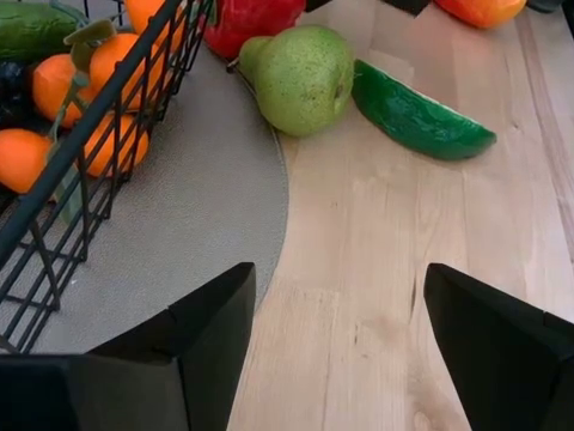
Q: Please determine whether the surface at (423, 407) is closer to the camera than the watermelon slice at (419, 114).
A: yep
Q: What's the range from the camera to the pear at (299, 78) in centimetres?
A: 25.9 cm
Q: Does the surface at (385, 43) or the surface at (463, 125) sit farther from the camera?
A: the surface at (385, 43)
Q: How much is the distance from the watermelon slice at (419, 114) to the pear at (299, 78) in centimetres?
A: 11.3 cm
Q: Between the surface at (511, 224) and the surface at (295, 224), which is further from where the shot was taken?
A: the surface at (511, 224)
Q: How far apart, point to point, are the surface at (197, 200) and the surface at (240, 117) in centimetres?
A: 8.6 cm
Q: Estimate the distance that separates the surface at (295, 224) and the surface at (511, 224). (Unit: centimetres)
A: 18.7 cm
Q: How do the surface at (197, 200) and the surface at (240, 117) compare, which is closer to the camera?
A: the surface at (197, 200)
